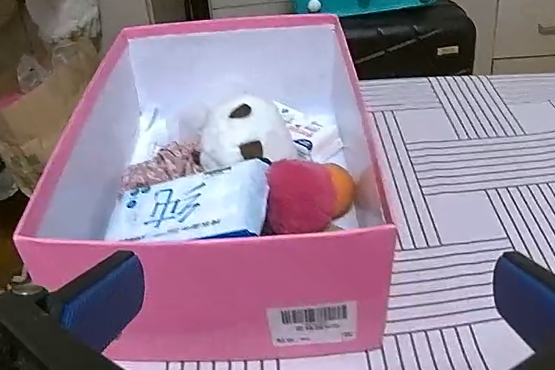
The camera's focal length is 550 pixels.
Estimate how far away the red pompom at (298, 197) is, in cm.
38.3
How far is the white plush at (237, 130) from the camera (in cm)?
42.8
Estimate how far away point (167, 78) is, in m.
0.524
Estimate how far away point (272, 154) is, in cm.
41.4
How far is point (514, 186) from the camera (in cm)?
45.9
